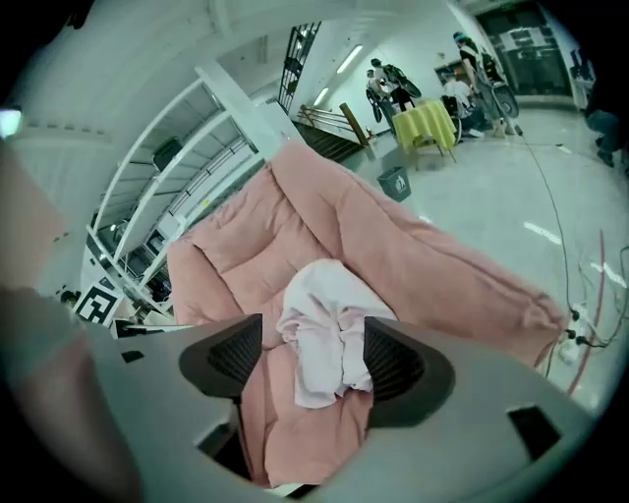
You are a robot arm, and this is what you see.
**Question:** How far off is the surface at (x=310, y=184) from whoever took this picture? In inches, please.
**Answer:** Estimated at 14.4 in.

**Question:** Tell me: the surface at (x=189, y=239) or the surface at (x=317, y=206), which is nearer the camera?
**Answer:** Going with the surface at (x=317, y=206).

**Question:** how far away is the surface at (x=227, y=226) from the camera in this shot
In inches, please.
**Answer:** I'd say 16.7 in.

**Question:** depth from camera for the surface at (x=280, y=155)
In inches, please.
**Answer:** Somewhere near 16.9 in.

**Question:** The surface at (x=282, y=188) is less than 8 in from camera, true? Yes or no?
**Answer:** No.

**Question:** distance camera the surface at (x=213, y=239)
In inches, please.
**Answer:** About 16.6 in.

